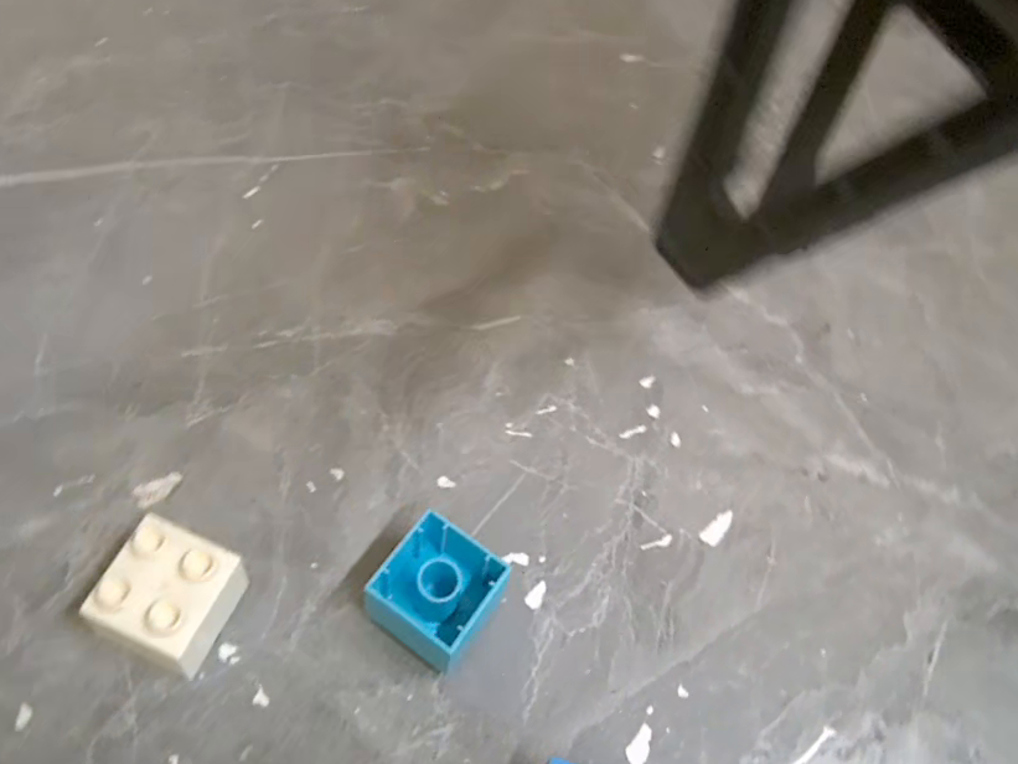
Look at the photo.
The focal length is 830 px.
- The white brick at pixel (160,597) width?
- The physical width of the white brick at pixel (160,597) comes out to 3.6 centimetres.
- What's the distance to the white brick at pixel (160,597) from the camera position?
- The z-distance from the camera to the white brick at pixel (160,597) is 23.3 centimetres.
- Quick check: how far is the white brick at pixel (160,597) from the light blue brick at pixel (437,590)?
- The distance separating the white brick at pixel (160,597) and the light blue brick at pixel (437,590) is roughly 7.8 centimetres.
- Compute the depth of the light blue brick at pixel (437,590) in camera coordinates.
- The range from the camera to the light blue brick at pixel (437,590) is 25.3 centimetres.
